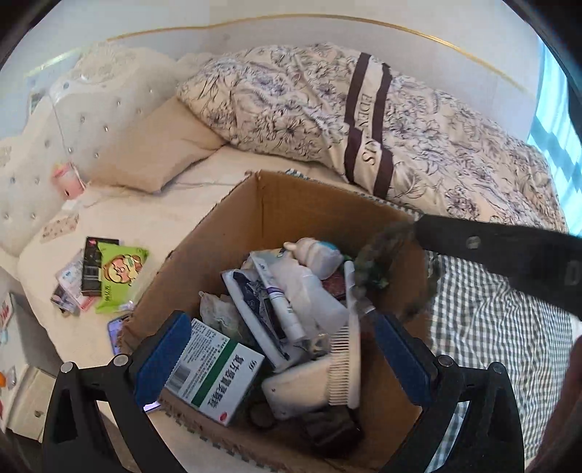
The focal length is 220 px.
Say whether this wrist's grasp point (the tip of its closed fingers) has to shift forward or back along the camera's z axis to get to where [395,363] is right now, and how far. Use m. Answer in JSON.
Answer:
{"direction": "back", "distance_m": 0.050}

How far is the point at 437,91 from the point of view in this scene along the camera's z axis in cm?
51.9

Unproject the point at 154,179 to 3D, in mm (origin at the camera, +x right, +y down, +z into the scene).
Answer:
(-310, -165, 455)

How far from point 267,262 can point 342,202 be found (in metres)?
0.13

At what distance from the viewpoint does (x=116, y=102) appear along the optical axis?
0.58m

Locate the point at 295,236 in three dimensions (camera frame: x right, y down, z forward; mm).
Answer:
(18, -18, 319)

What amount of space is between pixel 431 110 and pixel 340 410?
849 mm

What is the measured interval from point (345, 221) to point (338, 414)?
0.734 ft

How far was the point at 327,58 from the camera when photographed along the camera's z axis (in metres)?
0.55

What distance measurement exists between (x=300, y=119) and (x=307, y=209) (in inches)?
13.10

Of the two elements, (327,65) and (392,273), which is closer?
(392,273)

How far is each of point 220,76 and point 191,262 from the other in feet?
2.11

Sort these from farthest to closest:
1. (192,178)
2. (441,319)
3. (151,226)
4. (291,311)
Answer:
(192,178) → (151,226) → (441,319) → (291,311)

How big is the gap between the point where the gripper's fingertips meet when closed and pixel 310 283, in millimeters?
118

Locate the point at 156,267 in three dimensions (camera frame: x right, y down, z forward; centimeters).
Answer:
(-22.5, 3.4, 35.3)

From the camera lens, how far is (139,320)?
5.63 inches

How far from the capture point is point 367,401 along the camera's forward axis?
0.18 meters

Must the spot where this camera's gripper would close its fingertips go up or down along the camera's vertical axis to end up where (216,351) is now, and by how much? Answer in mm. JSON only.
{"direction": "down", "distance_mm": 56}

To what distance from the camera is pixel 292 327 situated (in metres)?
0.22

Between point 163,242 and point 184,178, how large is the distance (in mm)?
244

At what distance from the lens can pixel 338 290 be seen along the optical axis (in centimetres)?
26.7

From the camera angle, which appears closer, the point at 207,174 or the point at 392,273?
the point at 392,273

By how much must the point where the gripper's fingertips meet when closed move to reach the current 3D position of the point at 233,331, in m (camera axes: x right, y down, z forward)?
(-0.048, 0.046, 0.076)

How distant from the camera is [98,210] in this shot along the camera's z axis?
462 mm

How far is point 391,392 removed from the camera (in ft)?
0.50

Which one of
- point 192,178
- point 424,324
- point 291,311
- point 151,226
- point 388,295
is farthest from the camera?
point 192,178

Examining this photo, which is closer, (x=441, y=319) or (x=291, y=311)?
(x=291, y=311)
